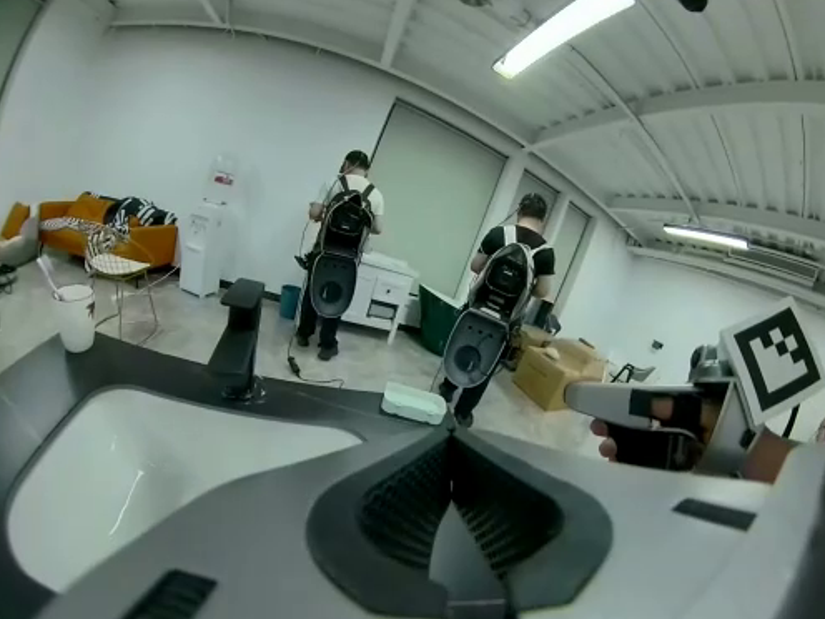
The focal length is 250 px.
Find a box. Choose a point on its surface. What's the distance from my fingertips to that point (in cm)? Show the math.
Where the fingertips would meet: pixel (462, 422), depth: about 11.0 cm
Box: pixel (413, 405), depth: about 44.5 cm
Forward = object depth - fingertip depth = 44.5 - 11.0 = 33.5 cm
Right of the fingertips: about -6.8 cm
Down from the fingertips: about 12.9 cm
Straight-line distance = sqrt(forward^2 + right^2 + down^2) = sqrt(33.5^2 + (-6.8)^2 + 12.9^2) = 36.5 cm
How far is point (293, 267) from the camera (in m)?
2.402
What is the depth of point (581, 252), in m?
3.834
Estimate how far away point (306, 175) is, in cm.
218.8
